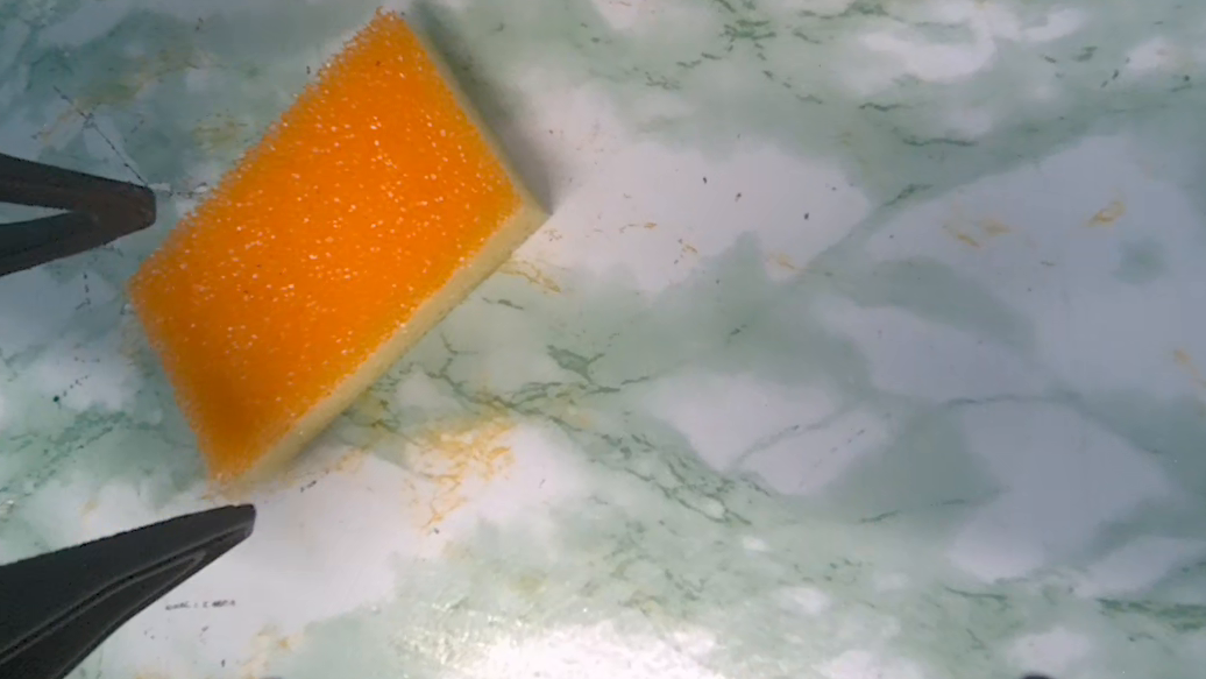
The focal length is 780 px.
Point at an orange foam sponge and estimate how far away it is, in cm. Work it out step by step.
Location: (371, 210)
Edge pixels: (173, 386), (471, 110)
Size in pixels = √((471 − 173)² + (386 − 110)²) = 406 px
Real size ≈ 11.8 cm
Distance from the camera = focal length × real size ÷ size in pixels = 780 × 11.8 ÷ 406 = 22.7 cm
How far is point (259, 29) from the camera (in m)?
0.25
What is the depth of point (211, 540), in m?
0.19
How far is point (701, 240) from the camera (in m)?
0.20
